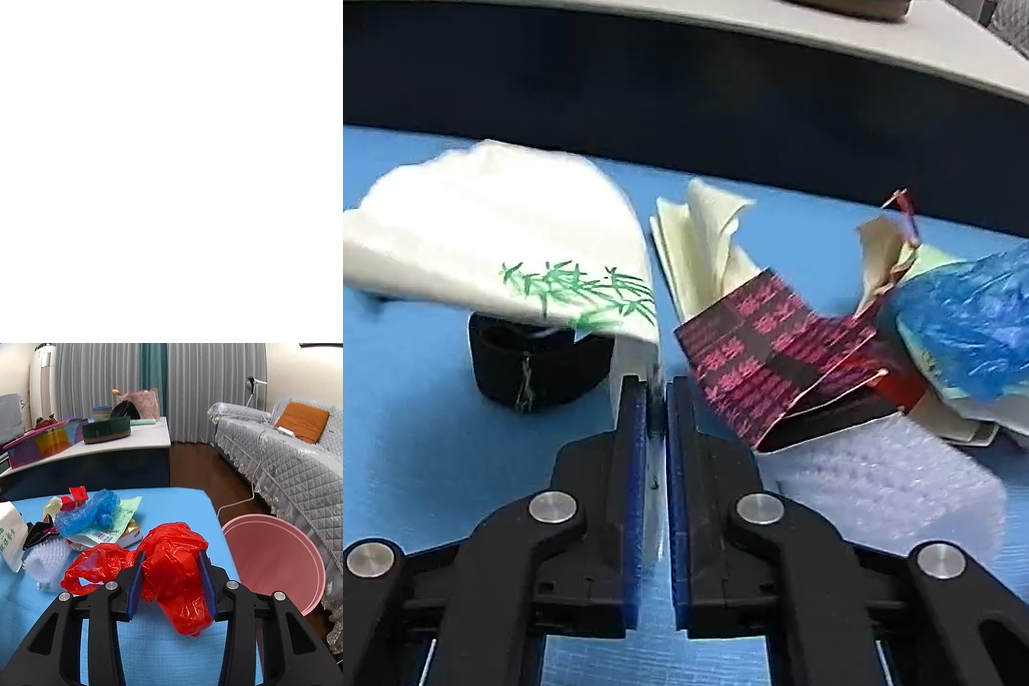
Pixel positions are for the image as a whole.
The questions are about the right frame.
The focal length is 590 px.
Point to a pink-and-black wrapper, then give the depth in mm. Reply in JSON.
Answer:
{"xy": [762, 361], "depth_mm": 201}

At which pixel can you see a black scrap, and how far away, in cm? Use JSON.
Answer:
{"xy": [536, 367], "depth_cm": 19.8}

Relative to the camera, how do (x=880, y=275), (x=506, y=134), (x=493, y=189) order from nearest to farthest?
(x=493, y=189) → (x=880, y=275) → (x=506, y=134)

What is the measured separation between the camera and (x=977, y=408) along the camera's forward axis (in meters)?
0.19

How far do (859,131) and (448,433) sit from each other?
0.27 metres

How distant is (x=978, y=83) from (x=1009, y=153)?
52 mm

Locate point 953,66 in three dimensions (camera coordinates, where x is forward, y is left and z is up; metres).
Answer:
(0.291, -0.162, 0.156)

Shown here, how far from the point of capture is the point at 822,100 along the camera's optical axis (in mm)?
304

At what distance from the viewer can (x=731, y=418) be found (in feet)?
0.61

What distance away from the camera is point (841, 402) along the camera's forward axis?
18.1 centimetres

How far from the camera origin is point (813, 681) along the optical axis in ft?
0.17

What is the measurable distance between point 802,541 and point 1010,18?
1.66 m

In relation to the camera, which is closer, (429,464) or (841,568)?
(841,568)

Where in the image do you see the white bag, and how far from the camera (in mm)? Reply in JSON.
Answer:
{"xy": [506, 237], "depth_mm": 121}

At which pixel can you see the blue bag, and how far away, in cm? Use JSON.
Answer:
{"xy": [992, 321], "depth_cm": 18.6}

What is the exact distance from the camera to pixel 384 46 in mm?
300

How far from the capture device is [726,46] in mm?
289

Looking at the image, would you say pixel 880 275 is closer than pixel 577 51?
Yes

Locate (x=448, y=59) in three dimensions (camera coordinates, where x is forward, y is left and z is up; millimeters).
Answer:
(305, 146, 170)

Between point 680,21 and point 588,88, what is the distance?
0.07 metres

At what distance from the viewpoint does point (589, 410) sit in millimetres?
216
